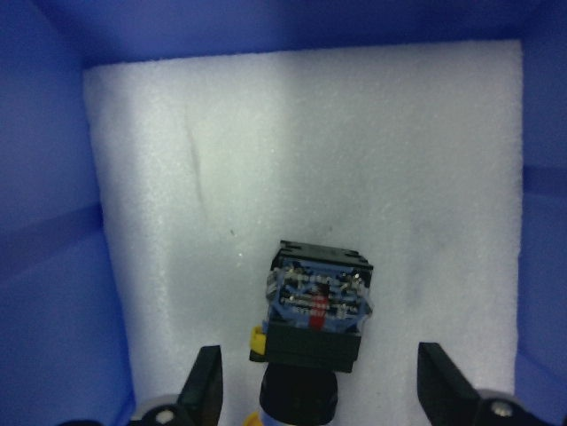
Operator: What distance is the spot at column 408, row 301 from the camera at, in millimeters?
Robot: The camera is 176 millimeters from the spot at column 408, row 301.
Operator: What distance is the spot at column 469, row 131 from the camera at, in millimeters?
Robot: The camera is 167 millimeters from the spot at column 469, row 131.
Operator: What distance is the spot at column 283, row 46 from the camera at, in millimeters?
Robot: The camera is 159 millimeters from the spot at column 283, row 46.
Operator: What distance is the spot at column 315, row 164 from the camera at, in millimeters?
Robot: The camera is 165 millimeters from the spot at column 315, row 164.
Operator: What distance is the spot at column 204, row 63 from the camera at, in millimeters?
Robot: The camera is 157 millimeters from the spot at column 204, row 63.
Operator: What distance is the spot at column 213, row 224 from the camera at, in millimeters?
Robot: The camera is 165 millimeters from the spot at column 213, row 224.
